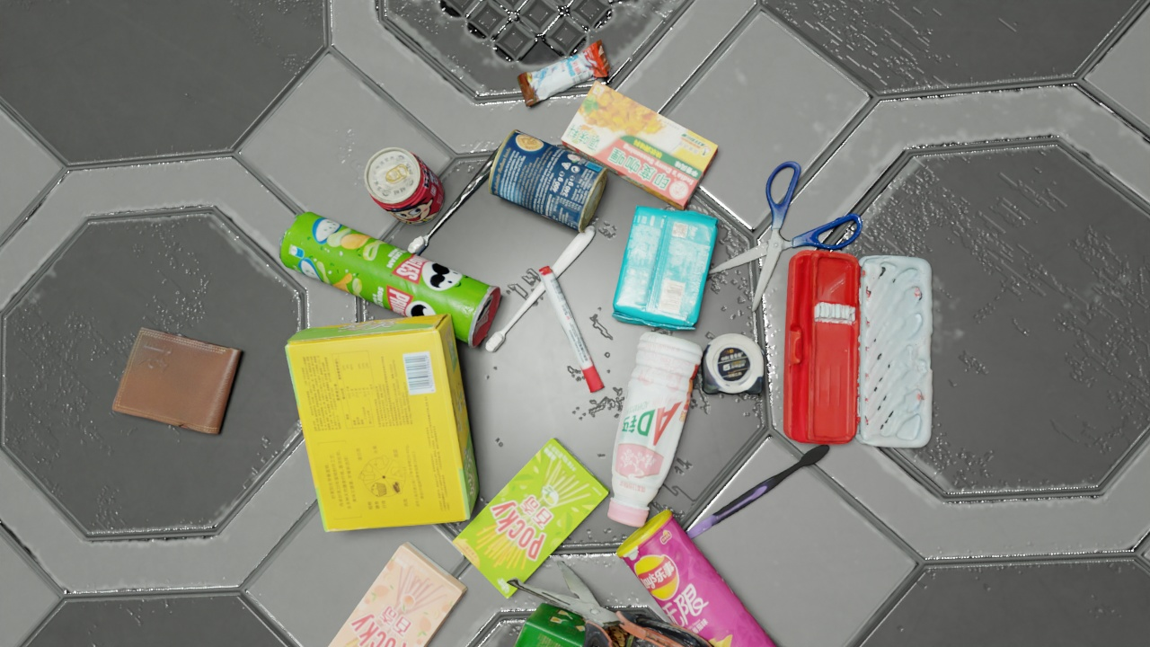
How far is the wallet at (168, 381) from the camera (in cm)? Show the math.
Opposite edges: (125, 367), (230, 393)
Physical span across the line of sight ≈ 12.3 cm
Span in pixels = sqrt((230 - 125)^2 + (393 - 367)^2) = 108 px
Focal length ≈ 820 px
Distance from the camera = focal length * physical span / span in pixels = 820 * 12.3 / 108 = 93.4 cm
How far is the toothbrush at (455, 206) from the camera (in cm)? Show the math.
Opposite edges: (496, 155), (408, 251)
Physical span across the line of sight ≈ 14.7 cm
Span in pixels = sqrt((496 - 408)^2 + (251 - 155)^2) = 130 px
Distance from the camera = focal length * physical span / span in pixels = 820 * 14.7 / 130 = 92.7 cm
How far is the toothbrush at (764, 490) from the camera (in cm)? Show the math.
Opposite edges: (689, 537), (828, 445)
Physical span across the line of sight ≈ 17.6 cm
Span in pixels = sqrt((828 - 689)^2 + (537 - 445)^2) = 167 px
Distance from the camera = focal length * physical span / span in pixels = 820 * 17.6 / 167 = 86.4 cm
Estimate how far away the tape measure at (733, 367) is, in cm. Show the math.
Opposite edges: (701, 365), (764, 365)
Physical span across the line of sight ≈ 6.7 cm
Span in pixels = 764 - 701 = 63 px
Distance from the camera = focal length * physical span / span in pixels = 820 * 6.7 / 63 = 87.2 cm
